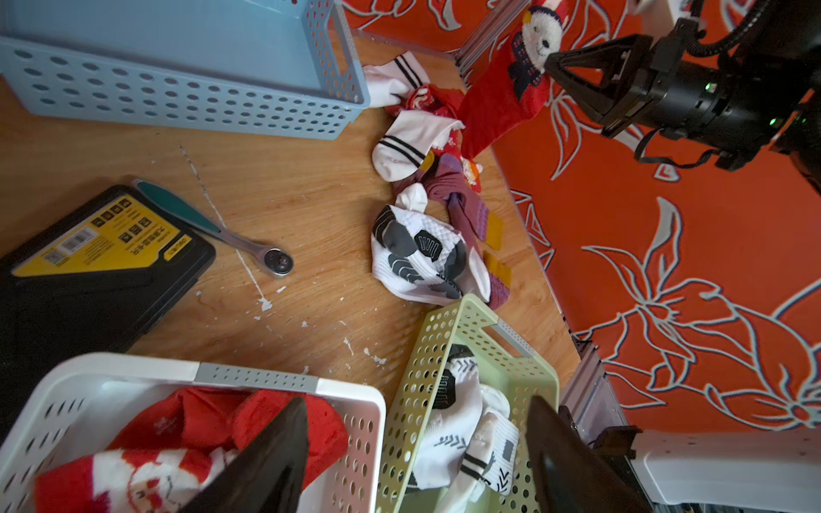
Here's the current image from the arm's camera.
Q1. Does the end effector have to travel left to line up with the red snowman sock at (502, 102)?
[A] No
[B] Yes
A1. [A] No

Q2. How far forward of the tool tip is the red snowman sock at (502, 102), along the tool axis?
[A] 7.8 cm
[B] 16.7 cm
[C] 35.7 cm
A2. [C] 35.7 cm

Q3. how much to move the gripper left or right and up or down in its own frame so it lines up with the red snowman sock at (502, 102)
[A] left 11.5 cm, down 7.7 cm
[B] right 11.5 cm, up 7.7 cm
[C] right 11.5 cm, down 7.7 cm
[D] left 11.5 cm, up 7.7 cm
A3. [B] right 11.5 cm, up 7.7 cm

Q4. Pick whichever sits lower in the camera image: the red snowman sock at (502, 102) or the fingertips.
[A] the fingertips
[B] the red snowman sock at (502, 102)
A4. [A] the fingertips

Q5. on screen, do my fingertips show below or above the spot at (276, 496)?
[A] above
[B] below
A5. [A] above

